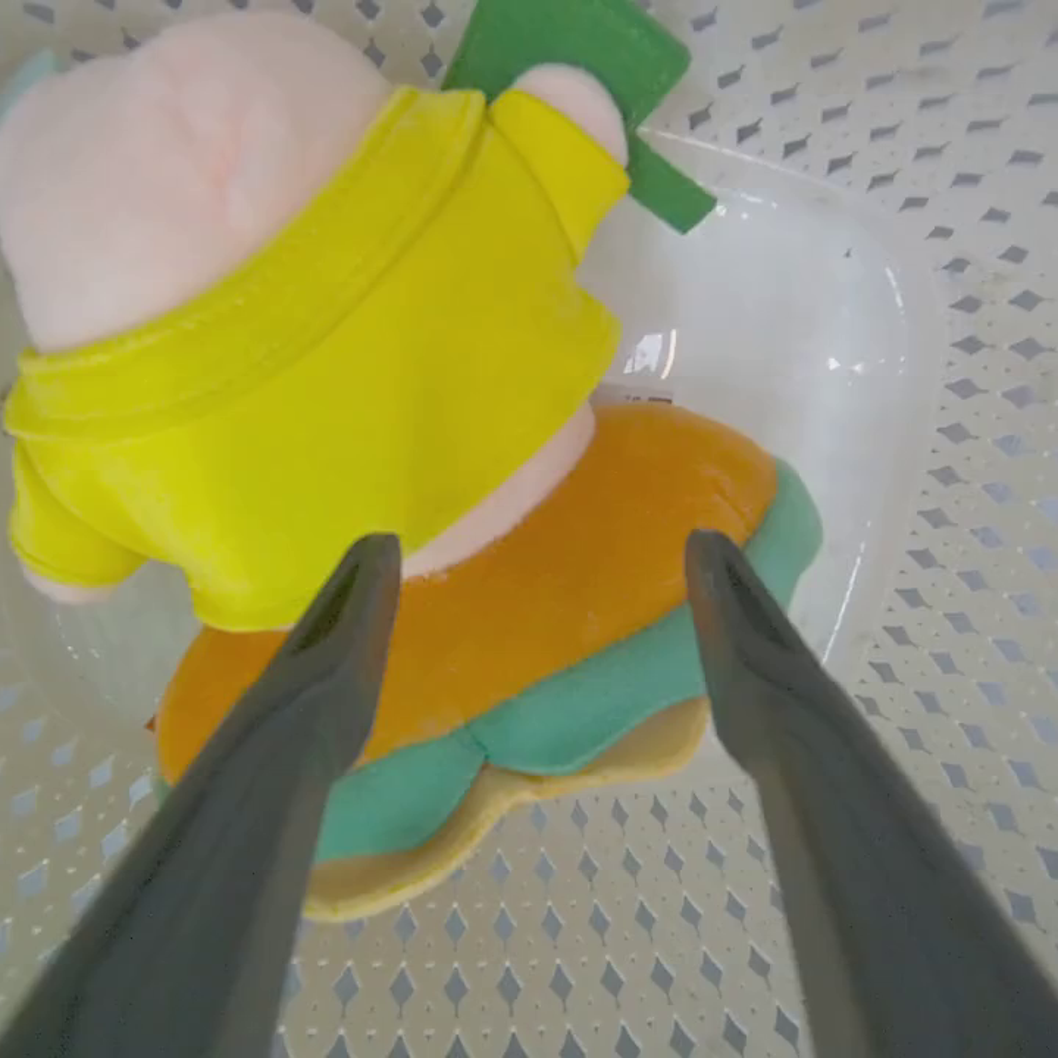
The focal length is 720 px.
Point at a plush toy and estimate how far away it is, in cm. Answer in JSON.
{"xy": [293, 229], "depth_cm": 10.9}
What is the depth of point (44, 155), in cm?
11.0
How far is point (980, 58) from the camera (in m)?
0.114
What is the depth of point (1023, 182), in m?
0.146
